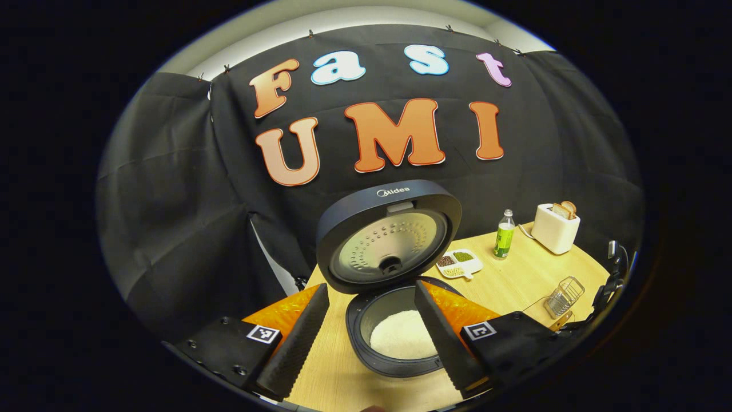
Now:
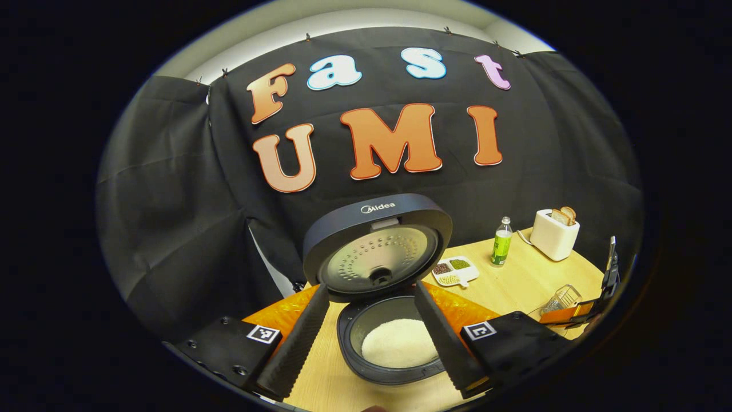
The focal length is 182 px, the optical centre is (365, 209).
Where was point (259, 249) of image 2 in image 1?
[262, 244]
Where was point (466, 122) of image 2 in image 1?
[469, 117]
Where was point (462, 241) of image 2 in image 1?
[465, 235]
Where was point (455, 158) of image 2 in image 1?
[457, 152]
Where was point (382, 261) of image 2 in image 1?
[392, 249]
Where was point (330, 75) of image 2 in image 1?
[334, 70]
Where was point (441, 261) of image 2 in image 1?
[446, 253]
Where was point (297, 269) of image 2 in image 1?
[299, 264]
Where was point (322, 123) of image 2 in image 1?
[326, 117]
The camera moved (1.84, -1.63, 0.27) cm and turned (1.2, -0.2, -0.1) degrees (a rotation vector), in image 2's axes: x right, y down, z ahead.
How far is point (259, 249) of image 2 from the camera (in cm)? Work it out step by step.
Same point in image 1: (262, 244)
Lens distortion: too large to triangulate
Estimated depth ≈ 90.0 cm
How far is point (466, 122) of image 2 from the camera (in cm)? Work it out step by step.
Same point in image 1: (469, 117)
Lens distortion: too large to triangulate
Estimated depth ≈ 57.6 cm
